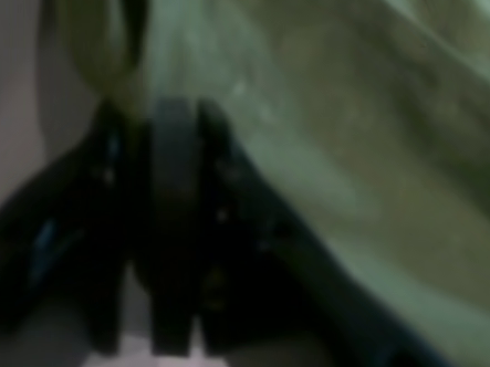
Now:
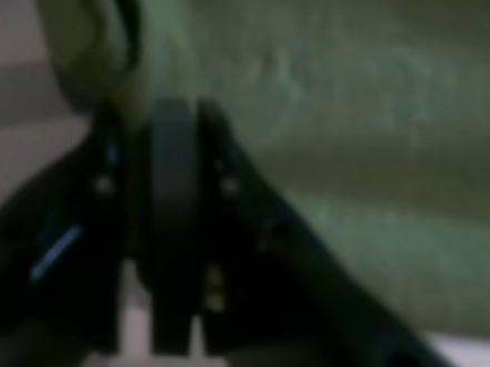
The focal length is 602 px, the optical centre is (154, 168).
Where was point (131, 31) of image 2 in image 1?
moved
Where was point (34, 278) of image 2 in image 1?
on the gripper
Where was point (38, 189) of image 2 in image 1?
on the gripper
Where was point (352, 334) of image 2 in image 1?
on the gripper
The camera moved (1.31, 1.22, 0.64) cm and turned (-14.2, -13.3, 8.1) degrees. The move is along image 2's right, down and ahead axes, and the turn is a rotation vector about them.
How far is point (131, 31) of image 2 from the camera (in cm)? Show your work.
In image 1: it moved, so can't triangulate
Depth ≈ 12.5 cm
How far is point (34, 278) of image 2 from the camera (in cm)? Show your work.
In image 1: it moves with the camera, so can't triangulate
Depth ≈ 7.6 cm
